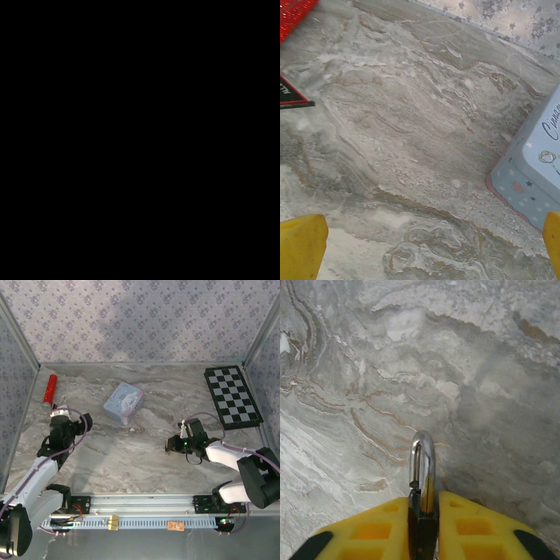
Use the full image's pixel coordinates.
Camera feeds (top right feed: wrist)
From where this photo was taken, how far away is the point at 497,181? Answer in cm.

About 24.8 cm from the camera.

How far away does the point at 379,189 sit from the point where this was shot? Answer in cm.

I'd say 23.1 cm.

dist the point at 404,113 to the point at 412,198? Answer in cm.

It's about 10.9 cm.

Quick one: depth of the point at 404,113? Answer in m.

It's roughly 0.291 m from the lens.

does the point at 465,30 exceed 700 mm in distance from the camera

no

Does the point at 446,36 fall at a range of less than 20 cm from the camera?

no

